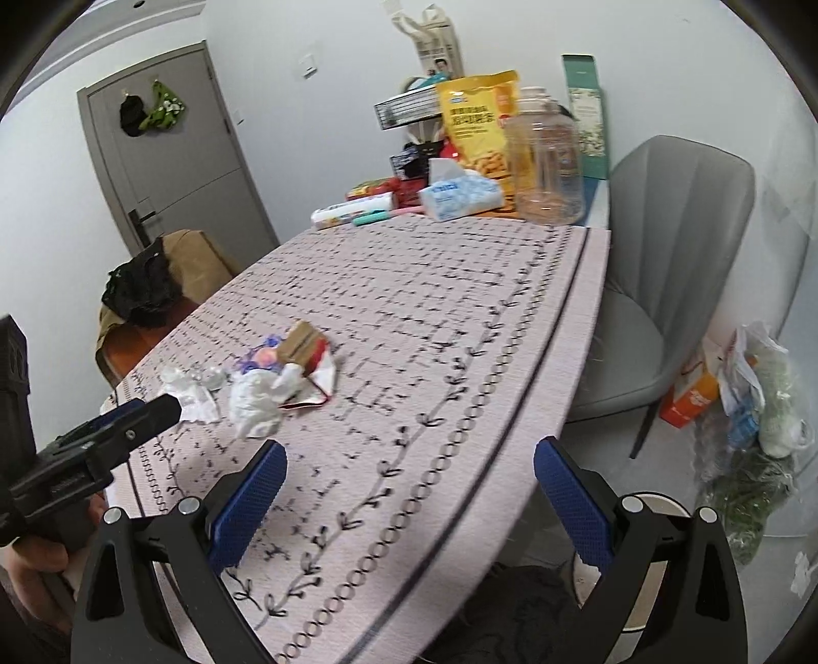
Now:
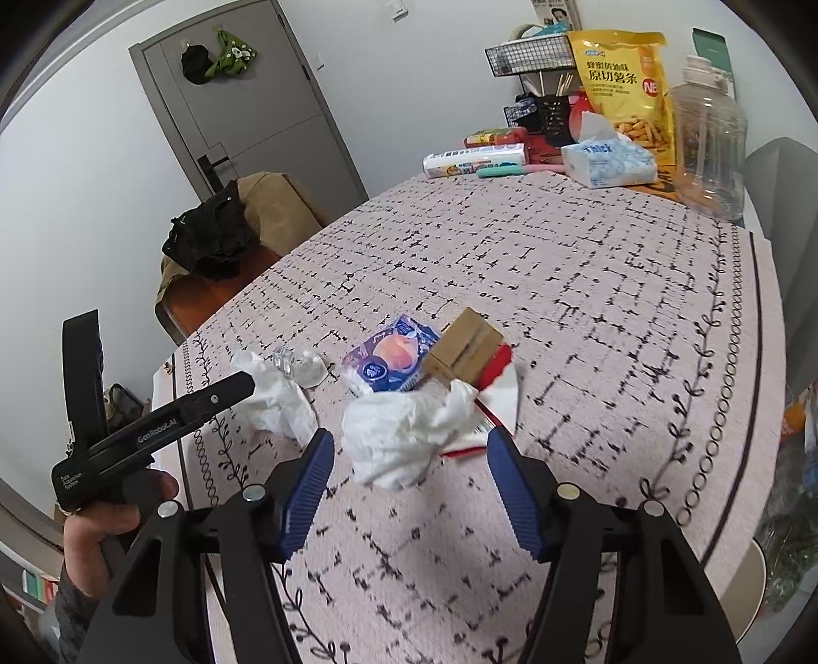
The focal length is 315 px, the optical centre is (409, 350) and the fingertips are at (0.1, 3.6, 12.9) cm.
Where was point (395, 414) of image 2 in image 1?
[249, 381]
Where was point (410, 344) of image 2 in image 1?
[274, 351]
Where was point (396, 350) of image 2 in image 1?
[266, 356]
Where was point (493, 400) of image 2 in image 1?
[318, 377]
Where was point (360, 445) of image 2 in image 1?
[236, 409]
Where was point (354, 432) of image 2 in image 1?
[233, 403]
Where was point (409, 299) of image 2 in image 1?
[282, 325]
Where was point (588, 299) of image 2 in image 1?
[402, 306]
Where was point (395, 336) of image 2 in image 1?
[266, 348]
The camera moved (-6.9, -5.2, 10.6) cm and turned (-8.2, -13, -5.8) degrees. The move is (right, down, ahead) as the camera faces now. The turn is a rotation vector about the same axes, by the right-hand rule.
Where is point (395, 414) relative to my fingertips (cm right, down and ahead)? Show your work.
In image 1: (249, 381)
Lens distortion: small
With the camera's turn undone = (249, 381) rotated by (8.2, 13, 5.8) degrees = (331, 323)
Disparity in y = 323 - 414 = -91 px
Pixels from centre = 323 - 350 = -27 px
Depth = (focal length × move down - pixels from centre × move ahead) / disparity = (315 × (-5.2) - (-27) × 10.6) / (-91) = (-1638 - (-286.2)) / (-91) = -1351.8 / (-91) = 14.9 cm
Right of the camera = (x - centre x) × depth / focal length = (395 - 409) × 14.9 / 315 = -0.7 cm
Down from the camera = (y - centre y) × depth / focal length = (414 - 350) × 14.9 / 315 = 3.0 cm
From the fingertips = (right, down, depth) - fingertips = (-0.7, 3.0, 14.9) - (0.1, 3.6, 12.9) = (-0.8, -0.6, 2.0) cm
Is that point where the fingertips would close? no
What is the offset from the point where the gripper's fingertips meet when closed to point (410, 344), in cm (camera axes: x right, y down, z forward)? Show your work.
In image 1: (274, 351)
Lens distortion: too large to triangulate
Depth by eye ≈ 23.3 cm
Right of the camera = (x - centre x) × depth / focal length = (410 - 409) × 23.3 / 315 = 0.1 cm
Down from the camera = (y - centre y) × depth / focal length = (344 - 350) × 23.3 / 315 = -0.4 cm
From the fingertips = (right, down, depth) - fingertips = (0.1, -0.4, 23.3) - (0.1, 3.6, 12.9) = (0.0, -4.0, 10.4) cm
Is that point where the fingertips would close? no
